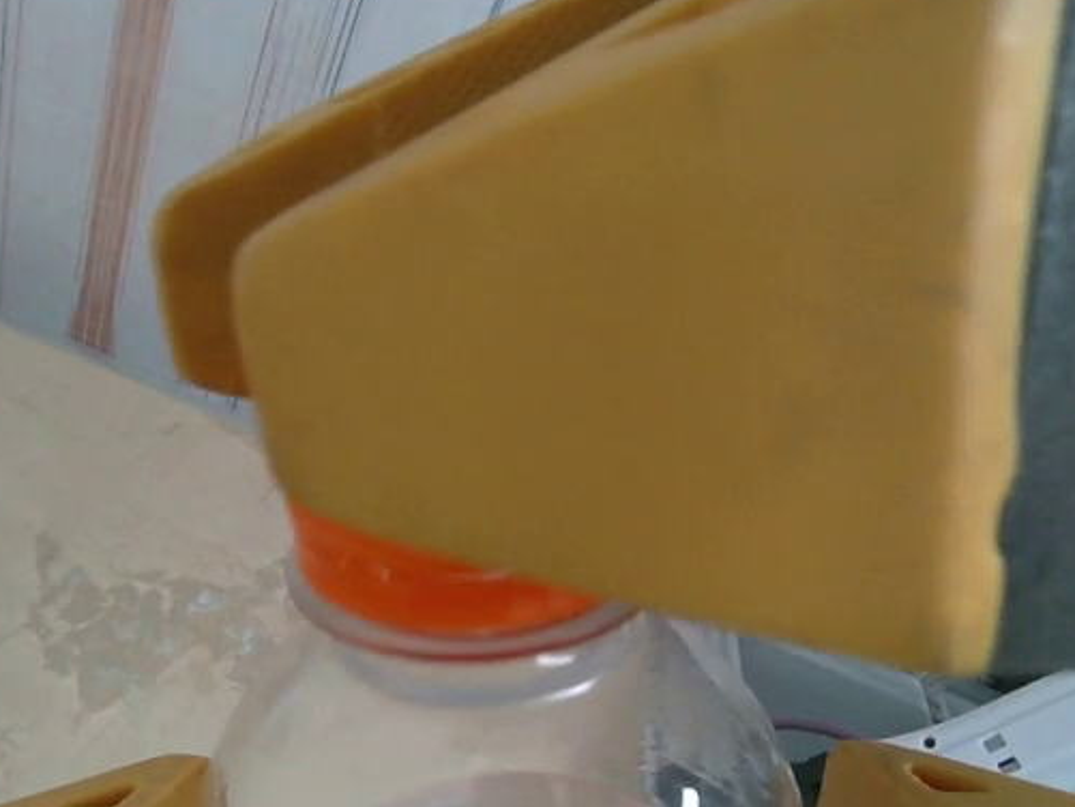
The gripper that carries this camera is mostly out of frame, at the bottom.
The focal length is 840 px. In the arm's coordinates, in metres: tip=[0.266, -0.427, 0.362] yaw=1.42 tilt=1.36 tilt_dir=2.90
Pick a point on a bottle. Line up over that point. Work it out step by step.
Bottle: at (490, 788)
Where the gripper would land: (515, 782)
Gap right in the picture ≈ -0.011 m
Gap up in the picture ≈ -0.014 m
Picture right, in the arm's axes = (cos(yaw), sin(yaw)) = (cos(1.42), sin(1.42)) = (0.150, 0.989)
Picture up, in the arm's axes = (-sin(yaw), cos(yaw)) = (-0.989, 0.150)
Move = gap right × picture right + gap up × picture up = -0.011 × (0.150, 0.989) + (-0.014) × (-0.989, 0.150) = (0.012, -0.013) m
New position = tip + move = (0.266, -0.427) + (0.012, -0.013) = (0.278, -0.440) m
Length of the move = √(0.012² + (-0.013)²) = 0.018 m
Already lined up (within 0.02 m)? 0.018 < 0.02, so yes
